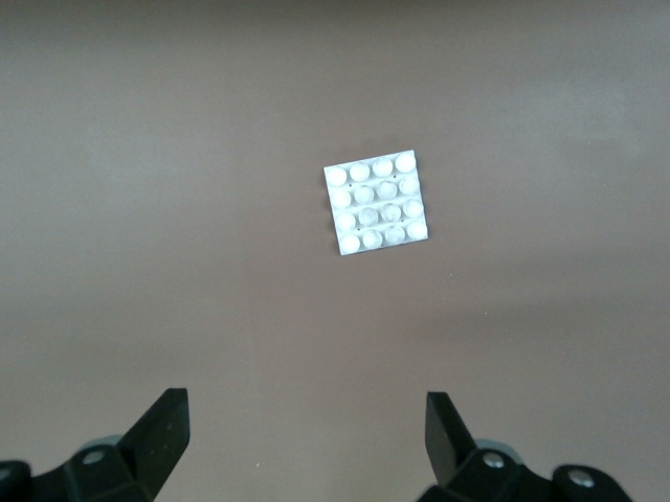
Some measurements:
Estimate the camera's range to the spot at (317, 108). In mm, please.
560
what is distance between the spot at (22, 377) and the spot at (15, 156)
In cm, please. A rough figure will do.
34
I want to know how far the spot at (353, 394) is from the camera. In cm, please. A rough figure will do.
62
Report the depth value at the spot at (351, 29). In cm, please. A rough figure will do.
55
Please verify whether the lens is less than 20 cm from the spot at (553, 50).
nope
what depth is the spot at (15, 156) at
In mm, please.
573
